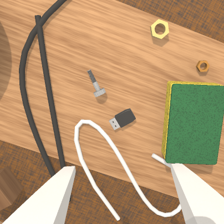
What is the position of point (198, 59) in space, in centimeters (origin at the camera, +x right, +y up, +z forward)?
(10.5, 6.4, 27.8)

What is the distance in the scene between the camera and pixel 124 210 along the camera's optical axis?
1.105 ft

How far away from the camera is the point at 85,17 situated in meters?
0.271

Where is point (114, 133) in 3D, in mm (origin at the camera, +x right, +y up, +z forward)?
(3, -28, 306)

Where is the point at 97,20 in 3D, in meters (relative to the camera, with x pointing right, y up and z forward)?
(-0.016, 0.107, 0.271)

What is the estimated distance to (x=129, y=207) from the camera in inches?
13.21

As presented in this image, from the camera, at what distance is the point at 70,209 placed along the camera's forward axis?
1.111 ft

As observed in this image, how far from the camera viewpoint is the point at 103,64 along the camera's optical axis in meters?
0.284

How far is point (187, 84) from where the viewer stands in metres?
0.255

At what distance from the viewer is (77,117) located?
0.302 metres

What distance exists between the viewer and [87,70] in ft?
0.907

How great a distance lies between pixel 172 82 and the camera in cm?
26.7
